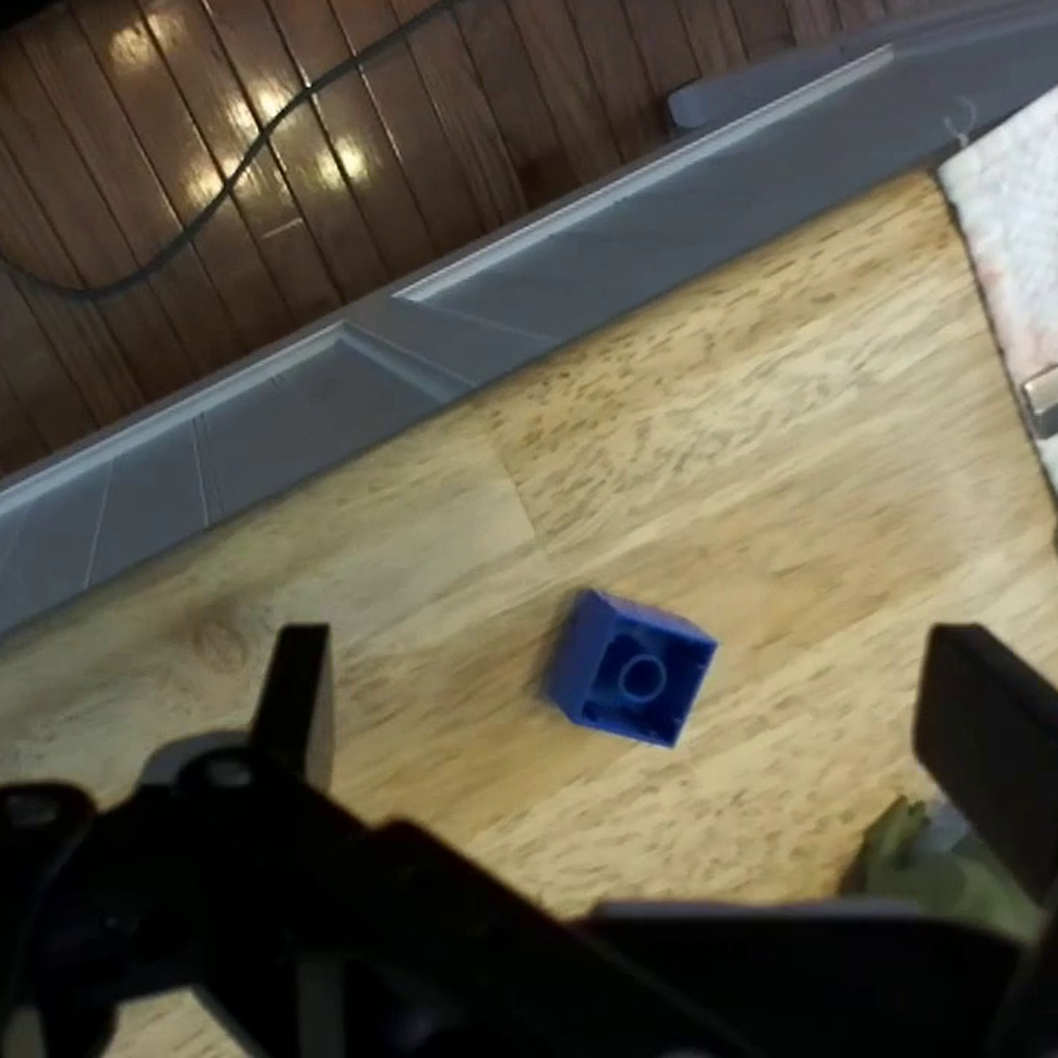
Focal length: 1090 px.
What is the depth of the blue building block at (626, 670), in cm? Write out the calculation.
Actual size ≈ 3.8 cm
Endpoints: (558, 643), (694, 697)
Apparent size = √((694 − 558)² + (697 − 643)²) = 146 px
Distance = focal length × actual size ÷ apparent size = 1090 × 3.8 ÷ 146 = 28.4 cm
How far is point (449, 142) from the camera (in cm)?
117.1
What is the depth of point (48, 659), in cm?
27.4
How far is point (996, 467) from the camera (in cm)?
31.4
